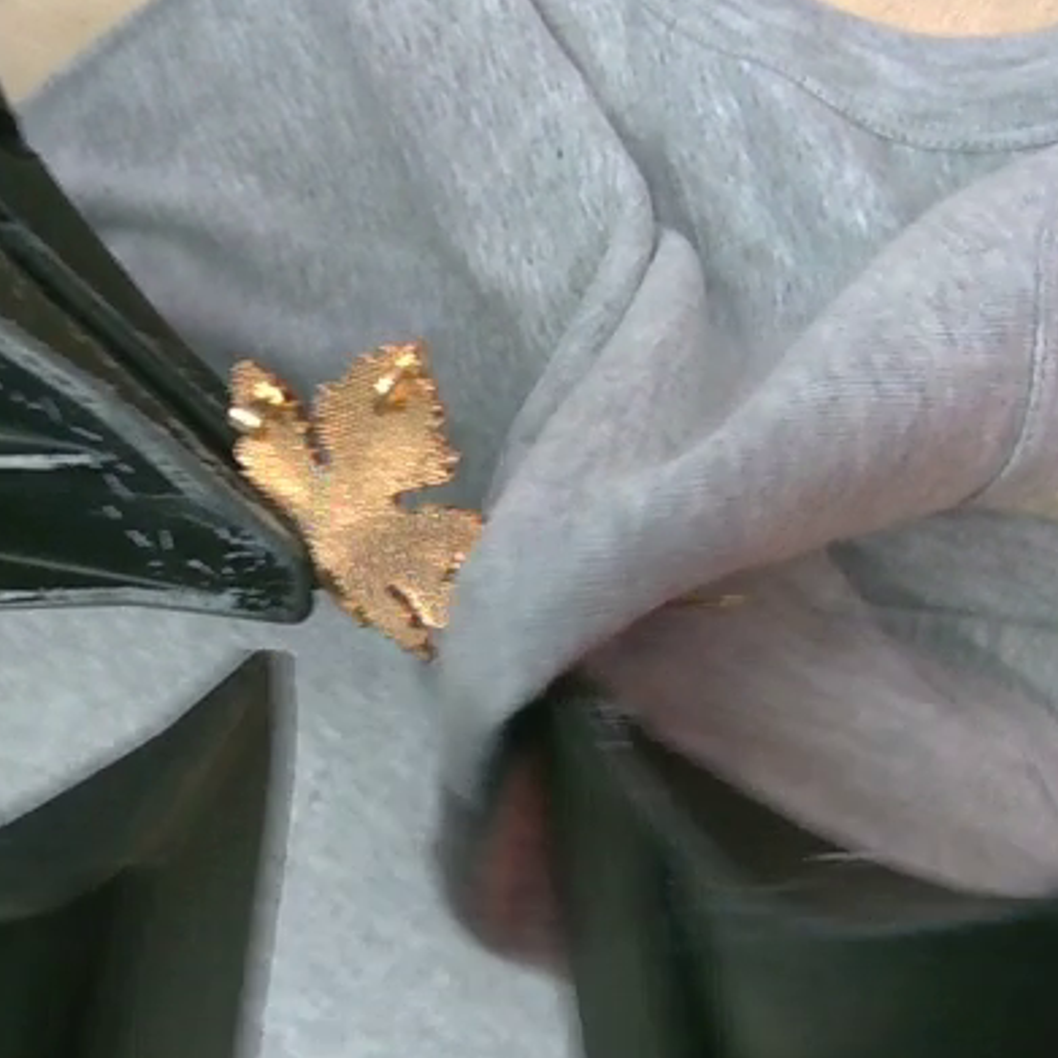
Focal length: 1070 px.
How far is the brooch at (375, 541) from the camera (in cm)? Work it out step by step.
Real size ≈ 4.0 cm
Edge pixels: (324, 385), (412, 652)
Size in the image = √((412 − 324)² + (652 − 385)²) = 281 px
Distance = focal length × real size / size in the image = 1070 × 4.0 / 281 = 15.2 cm
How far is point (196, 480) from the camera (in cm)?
14.9
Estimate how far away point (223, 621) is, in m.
0.26
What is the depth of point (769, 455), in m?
0.12
